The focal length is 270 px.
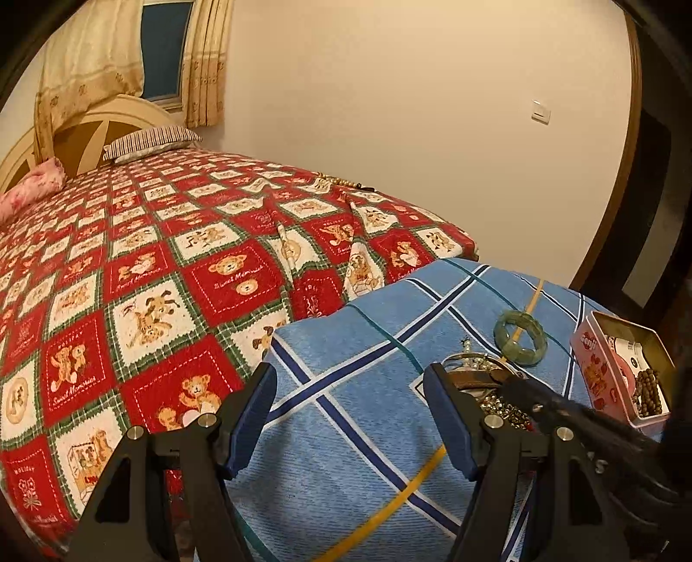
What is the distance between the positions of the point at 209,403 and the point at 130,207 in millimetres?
523

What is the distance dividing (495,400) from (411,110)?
1.426 metres

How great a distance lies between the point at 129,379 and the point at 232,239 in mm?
197

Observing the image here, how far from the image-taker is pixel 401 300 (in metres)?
0.231

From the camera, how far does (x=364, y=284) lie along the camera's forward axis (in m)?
0.272

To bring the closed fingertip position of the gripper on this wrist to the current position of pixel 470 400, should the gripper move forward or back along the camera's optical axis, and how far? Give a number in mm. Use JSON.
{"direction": "back", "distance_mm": 45}

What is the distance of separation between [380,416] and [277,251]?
20.2cm

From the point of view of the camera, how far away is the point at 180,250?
0.259 m

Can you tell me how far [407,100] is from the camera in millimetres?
1079

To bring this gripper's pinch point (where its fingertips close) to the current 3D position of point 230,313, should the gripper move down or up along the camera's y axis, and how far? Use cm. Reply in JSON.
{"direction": "up", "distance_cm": 2.2}

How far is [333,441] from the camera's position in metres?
0.124

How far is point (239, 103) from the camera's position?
1.511 m

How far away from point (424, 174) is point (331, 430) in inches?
54.68

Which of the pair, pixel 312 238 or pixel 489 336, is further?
pixel 312 238

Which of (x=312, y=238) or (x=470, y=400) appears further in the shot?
(x=312, y=238)

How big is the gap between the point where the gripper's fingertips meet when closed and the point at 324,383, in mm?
24

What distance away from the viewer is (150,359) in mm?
158

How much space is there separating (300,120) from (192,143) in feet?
2.459

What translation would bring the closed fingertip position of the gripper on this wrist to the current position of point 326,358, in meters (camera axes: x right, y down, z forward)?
(-0.013, 0.001, 0.028)

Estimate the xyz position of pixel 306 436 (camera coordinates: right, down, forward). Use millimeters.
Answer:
(-22, 72, 124)

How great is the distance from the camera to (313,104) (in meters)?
1.400

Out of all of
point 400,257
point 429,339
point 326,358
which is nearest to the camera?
point 326,358

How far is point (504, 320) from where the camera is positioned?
0.742 feet

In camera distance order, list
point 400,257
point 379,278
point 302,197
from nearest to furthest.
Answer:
1. point 379,278
2. point 400,257
3. point 302,197

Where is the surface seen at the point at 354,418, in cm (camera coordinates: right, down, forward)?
(0.3, 6.6, 13.6)

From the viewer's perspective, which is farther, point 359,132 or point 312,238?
point 359,132

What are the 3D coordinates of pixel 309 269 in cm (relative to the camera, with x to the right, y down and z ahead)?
(-3.9, -2.9, 26.2)
